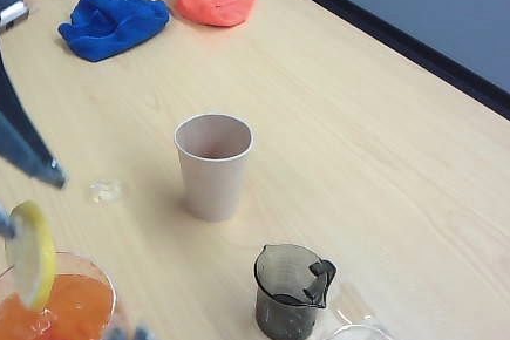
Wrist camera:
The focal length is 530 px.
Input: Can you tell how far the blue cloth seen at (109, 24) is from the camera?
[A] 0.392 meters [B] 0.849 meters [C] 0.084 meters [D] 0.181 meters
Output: B
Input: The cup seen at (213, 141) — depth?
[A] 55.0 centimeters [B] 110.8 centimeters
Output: A
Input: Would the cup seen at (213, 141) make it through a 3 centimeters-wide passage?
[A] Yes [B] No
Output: B
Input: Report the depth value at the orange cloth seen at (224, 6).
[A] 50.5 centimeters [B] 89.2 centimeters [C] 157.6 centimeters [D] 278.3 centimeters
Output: B
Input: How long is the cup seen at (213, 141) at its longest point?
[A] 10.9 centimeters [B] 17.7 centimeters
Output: A
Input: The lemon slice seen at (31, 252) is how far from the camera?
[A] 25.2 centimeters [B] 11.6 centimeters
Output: A
